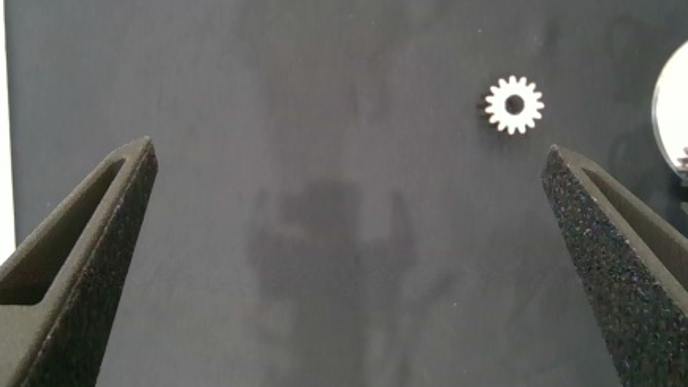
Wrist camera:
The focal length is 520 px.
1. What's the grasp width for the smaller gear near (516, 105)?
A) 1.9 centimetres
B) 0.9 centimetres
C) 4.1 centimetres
C
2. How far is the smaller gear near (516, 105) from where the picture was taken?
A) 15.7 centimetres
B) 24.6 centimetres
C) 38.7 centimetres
C
